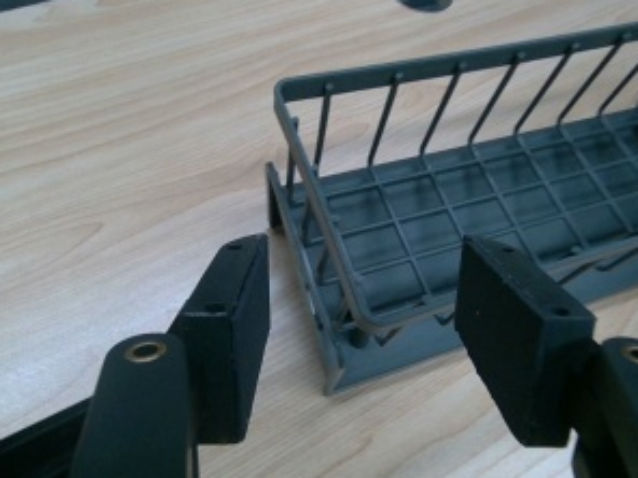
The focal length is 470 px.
Q1. Is the point at column 311, row 22 further back in the scene than the point at column 240, row 160?
(a) No (b) Yes
A1. (b) Yes

Q2. Estimate the camera's range to the point at column 436, row 433.
(a) 0.092 m (b) 0.061 m (c) 0.139 m (d) 0.211 m
A2. (d) 0.211 m

Q3. Please tell me the depth of the point at column 591, row 291 as seen from the camera.
(a) 0.244 m (b) 0.516 m
A3. (a) 0.244 m

Q4. Which has the larger distance to the camera, the point at column 304, row 104 or the point at column 544, row 46?
(a) the point at column 304, row 104 (b) the point at column 544, row 46
A4. (a) the point at column 304, row 104

Q5. The point at column 304, row 104 from the point at column 436, row 433, distance?
(a) 0.202 m (b) 0.415 m (c) 1.749 m (d) 0.852 m
A5. (a) 0.202 m

